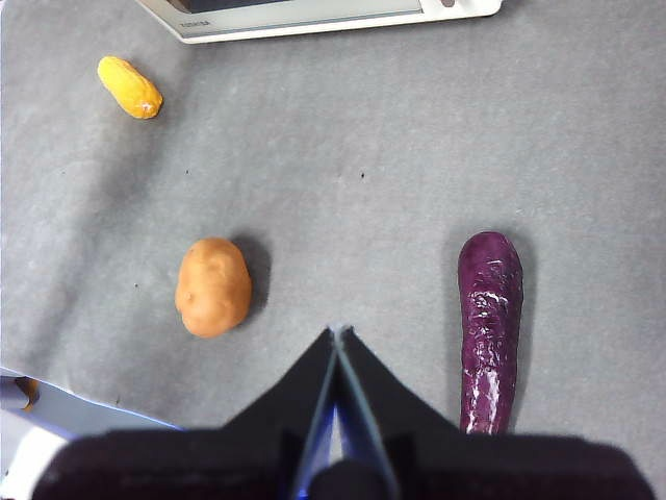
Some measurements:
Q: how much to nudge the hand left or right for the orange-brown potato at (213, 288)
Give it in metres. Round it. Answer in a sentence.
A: The TCP must translate sideways to align with the orange-brown potato at (213, 288), by 0.11 metres left.
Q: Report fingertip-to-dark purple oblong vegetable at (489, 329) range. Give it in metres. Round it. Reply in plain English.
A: Distance from the fingertips to the dark purple oblong vegetable at (489, 329): 0.20 metres.
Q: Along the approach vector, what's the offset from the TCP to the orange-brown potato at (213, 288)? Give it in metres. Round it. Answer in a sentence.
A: Looking down the gripper's axis, the fingertips are behind the orange-brown potato at (213, 288) by 0.24 metres.
